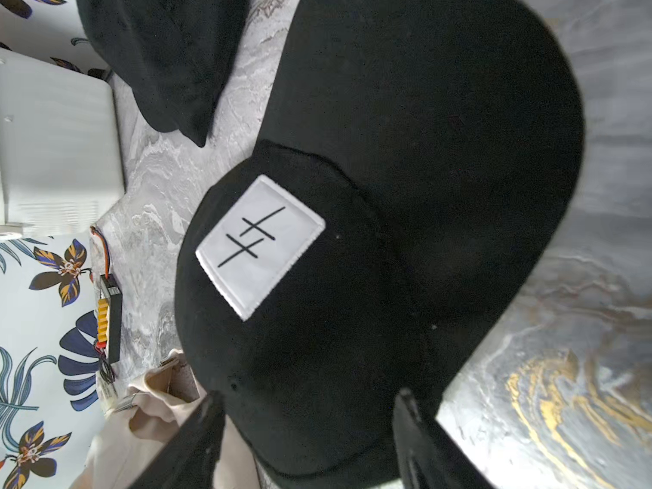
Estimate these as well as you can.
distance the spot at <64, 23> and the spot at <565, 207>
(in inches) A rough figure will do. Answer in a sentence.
The distance separating the spot at <64, 23> and the spot at <565, 207> is roughly 23 inches.

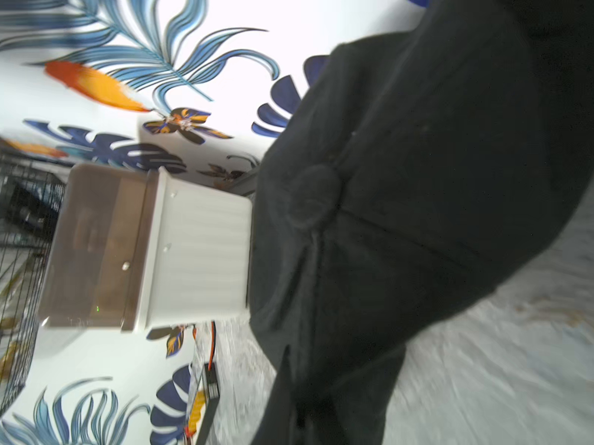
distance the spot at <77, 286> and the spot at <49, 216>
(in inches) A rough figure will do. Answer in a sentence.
The distance separating the spot at <77, 286> and the spot at <49, 216> is roughly 11 inches.

